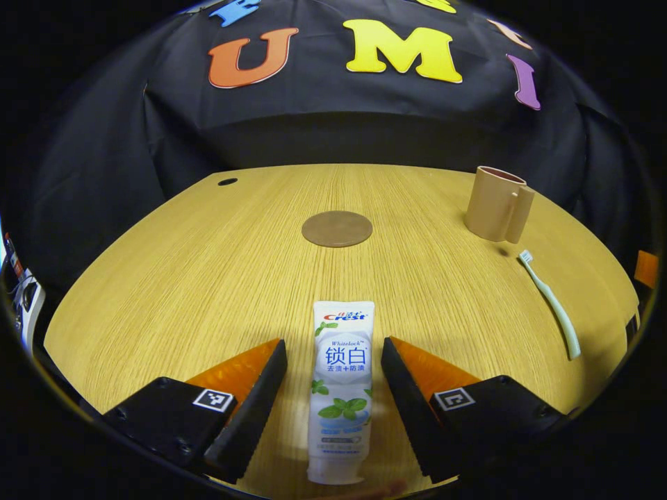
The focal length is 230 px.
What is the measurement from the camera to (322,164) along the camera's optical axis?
54.5cm

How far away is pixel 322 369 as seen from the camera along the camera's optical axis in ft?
0.38

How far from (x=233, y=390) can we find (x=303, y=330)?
7.6 cm

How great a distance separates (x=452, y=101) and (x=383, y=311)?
67.0 cm

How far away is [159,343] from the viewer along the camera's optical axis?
0.12m

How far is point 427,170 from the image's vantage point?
52.3 cm

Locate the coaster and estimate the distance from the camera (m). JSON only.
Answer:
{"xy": [338, 228], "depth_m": 0.262}

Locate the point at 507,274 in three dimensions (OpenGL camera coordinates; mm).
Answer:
(186, -29, -183)

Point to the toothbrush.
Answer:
(558, 312)

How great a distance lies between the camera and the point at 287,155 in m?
0.55

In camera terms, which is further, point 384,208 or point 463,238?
point 384,208

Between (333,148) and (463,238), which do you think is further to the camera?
(333,148)

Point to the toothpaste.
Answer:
(341, 389)

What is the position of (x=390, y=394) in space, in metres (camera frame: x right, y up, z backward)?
(0.035, -0.102, -0.107)

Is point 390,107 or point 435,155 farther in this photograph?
point 435,155

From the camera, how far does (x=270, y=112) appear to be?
1.549ft

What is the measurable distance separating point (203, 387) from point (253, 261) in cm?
16.0

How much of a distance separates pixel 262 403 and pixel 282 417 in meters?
0.03

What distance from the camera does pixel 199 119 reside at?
45.8 cm

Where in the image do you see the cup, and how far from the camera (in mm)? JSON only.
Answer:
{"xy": [497, 212], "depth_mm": 205}

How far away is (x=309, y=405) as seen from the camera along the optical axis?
10.0 centimetres
